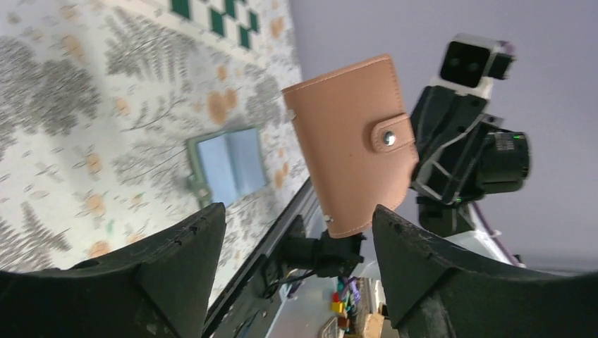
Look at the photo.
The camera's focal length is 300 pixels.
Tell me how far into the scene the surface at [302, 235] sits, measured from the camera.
Roughly 68.7 centimeters.

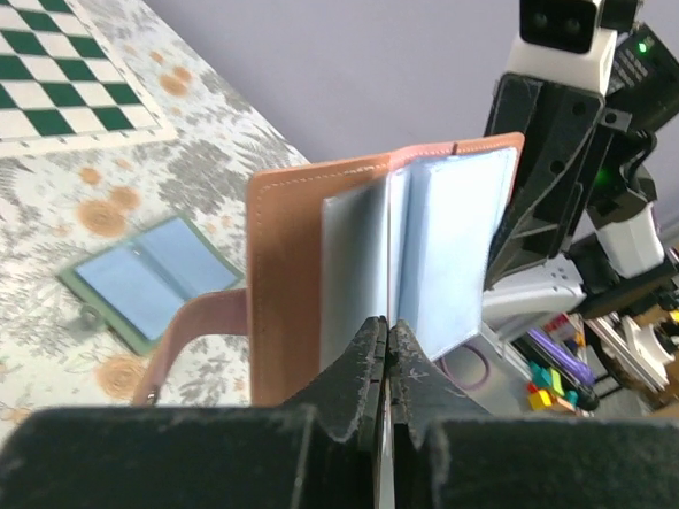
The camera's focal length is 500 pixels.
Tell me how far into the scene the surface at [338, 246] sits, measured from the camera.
Roughly 16.5 centimeters.

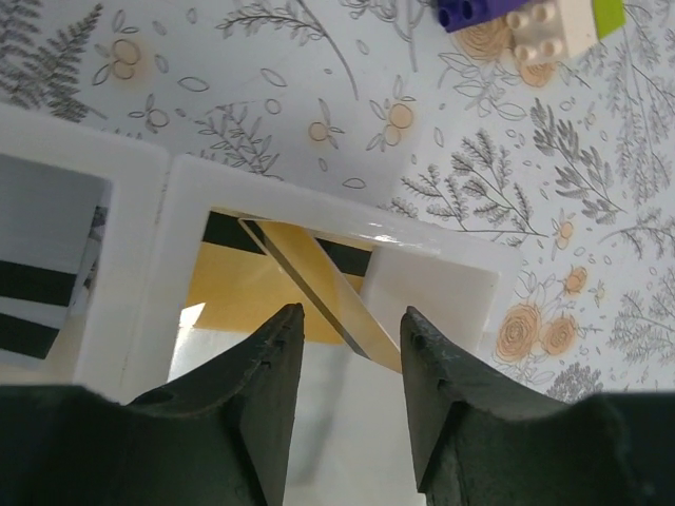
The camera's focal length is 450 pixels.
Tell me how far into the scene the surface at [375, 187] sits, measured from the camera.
Roughly 21.7 centimeters.

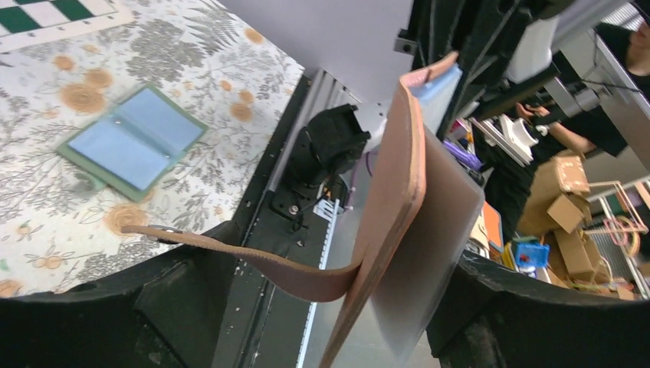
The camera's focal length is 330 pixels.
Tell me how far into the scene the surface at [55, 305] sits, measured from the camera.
Roughly 4.0 centimeters.

